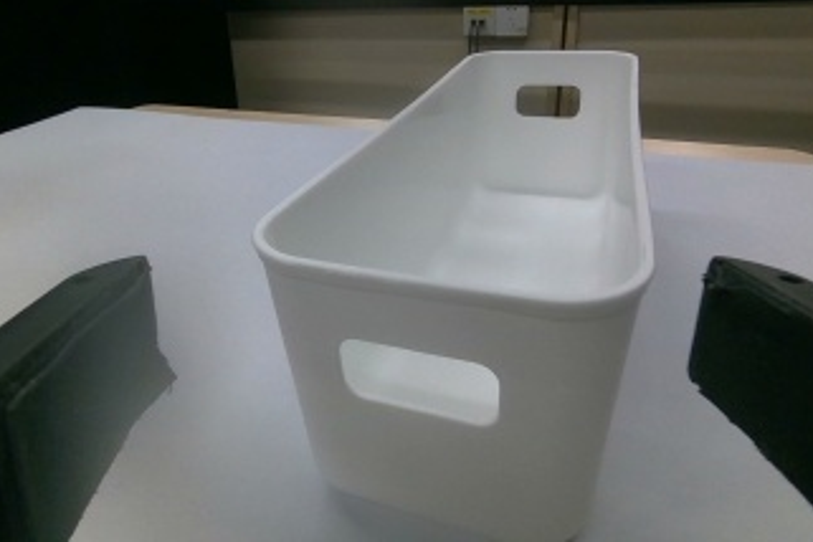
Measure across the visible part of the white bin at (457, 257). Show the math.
Actual size ≈ 8.5 cm
Edges: (274, 296), (639, 296)
Apparent size = 639 - 274 = 365 px
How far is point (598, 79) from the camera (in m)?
0.336
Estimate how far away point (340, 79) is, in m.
1.722
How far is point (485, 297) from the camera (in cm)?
11.5
